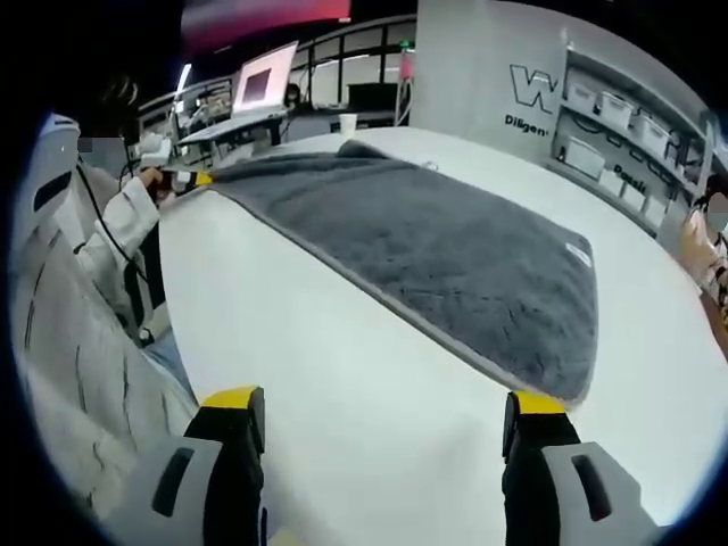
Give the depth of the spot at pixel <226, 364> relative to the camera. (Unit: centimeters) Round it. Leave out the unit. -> 15
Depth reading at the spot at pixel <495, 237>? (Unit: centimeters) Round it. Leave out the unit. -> 28
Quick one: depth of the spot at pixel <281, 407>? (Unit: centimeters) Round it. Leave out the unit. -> 13
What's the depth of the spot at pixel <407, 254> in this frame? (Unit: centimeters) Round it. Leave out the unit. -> 25
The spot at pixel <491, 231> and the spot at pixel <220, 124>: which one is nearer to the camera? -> spot at pixel <491, 231>
